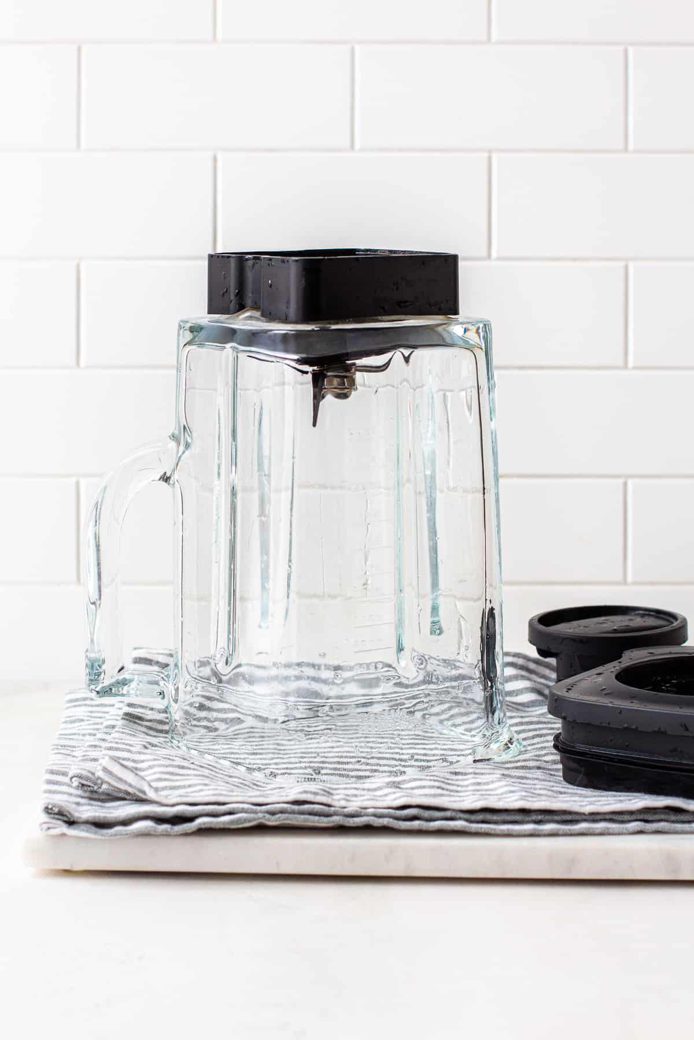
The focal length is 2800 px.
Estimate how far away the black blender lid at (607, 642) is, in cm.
170.4
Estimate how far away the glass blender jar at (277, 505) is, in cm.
165.5
